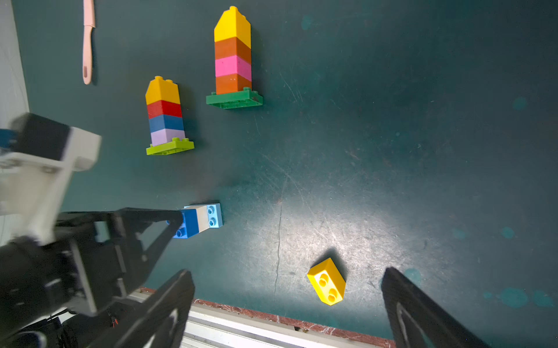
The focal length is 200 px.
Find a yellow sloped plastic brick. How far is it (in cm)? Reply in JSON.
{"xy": [233, 24], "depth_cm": 22.5}
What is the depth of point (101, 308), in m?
0.153
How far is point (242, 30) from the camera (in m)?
0.237
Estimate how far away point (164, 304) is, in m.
0.072
